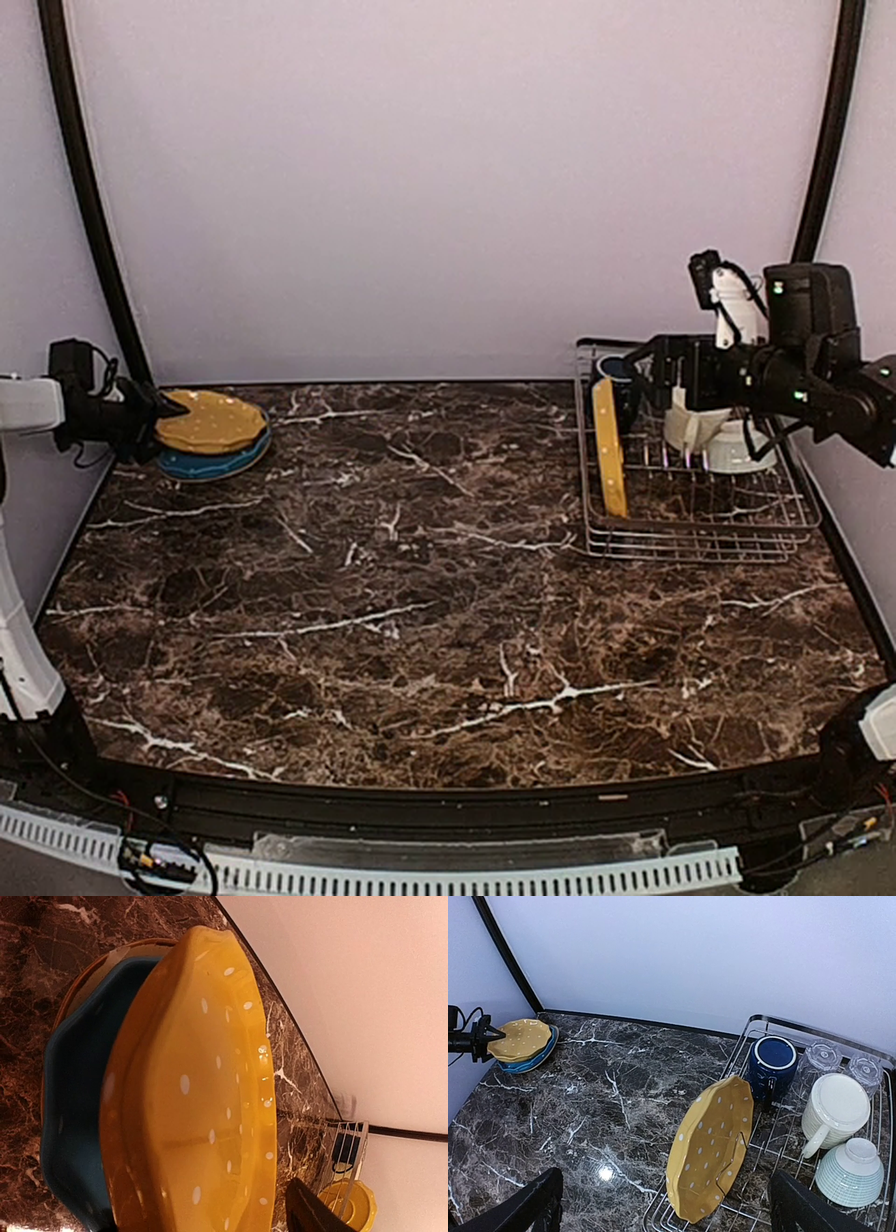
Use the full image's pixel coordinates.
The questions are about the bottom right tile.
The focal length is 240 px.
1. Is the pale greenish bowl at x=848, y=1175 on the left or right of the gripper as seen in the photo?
Easy: right.
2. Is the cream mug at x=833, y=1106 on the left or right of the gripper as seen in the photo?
Easy: right.
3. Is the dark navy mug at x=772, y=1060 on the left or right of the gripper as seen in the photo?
Easy: right.
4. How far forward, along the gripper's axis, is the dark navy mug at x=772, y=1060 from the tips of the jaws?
About 255 millimetres along the axis.
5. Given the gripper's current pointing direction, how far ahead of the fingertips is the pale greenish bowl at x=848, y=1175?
Close to 77 millimetres.
